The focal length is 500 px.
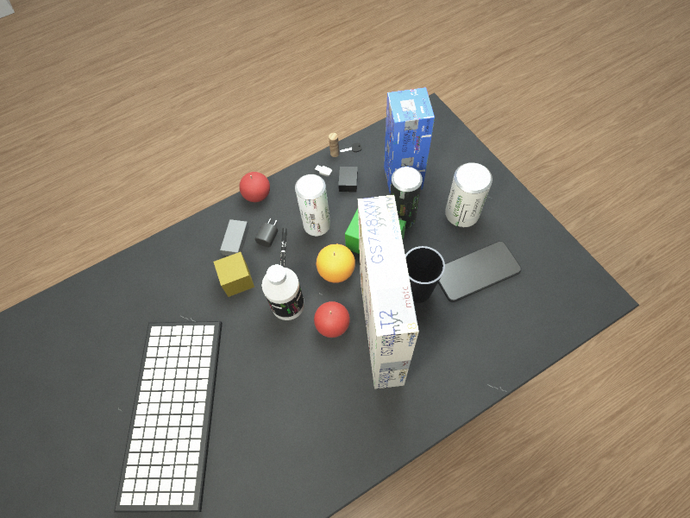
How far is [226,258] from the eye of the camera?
89.6 centimetres

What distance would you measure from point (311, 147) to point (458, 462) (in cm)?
124.7

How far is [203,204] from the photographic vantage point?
187.2 cm

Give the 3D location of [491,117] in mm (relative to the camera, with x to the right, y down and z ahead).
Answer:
(587, -567, 2004)

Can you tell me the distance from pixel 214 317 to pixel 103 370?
0.673 feet

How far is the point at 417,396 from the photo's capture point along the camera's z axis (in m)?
0.821

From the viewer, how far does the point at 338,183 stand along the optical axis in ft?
3.354

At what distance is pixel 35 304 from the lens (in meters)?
0.927

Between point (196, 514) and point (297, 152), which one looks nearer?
point (196, 514)

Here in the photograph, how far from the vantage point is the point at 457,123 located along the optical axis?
1.081 metres

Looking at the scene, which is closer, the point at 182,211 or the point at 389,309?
the point at 389,309

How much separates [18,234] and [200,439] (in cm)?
149.0

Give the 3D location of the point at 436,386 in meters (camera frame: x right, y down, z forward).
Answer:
(0.152, 0.211, 0.827)

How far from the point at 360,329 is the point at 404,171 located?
0.940ft

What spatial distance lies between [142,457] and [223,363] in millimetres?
186

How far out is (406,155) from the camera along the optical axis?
2.962 ft

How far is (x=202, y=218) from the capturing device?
99.7 cm

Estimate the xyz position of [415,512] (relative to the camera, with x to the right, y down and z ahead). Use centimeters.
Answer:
(19.4, 69.8, 137.6)

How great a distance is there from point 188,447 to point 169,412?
66mm

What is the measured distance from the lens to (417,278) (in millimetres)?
911

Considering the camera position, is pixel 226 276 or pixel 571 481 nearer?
pixel 226 276

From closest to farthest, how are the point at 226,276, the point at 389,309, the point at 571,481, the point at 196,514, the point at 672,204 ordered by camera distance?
the point at 389,309, the point at 196,514, the point at 226,276, the point at 571,481, the point at 672,204

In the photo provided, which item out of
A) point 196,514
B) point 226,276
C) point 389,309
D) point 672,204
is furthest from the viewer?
point 672,204
